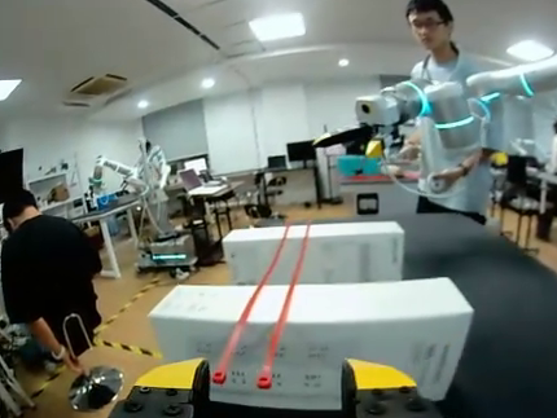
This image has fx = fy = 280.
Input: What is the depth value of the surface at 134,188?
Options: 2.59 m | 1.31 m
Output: 2.59 m
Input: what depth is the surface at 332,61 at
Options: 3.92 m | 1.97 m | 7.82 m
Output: 3.92 m
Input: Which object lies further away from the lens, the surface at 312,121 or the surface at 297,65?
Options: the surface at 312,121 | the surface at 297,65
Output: the surface at 312,121
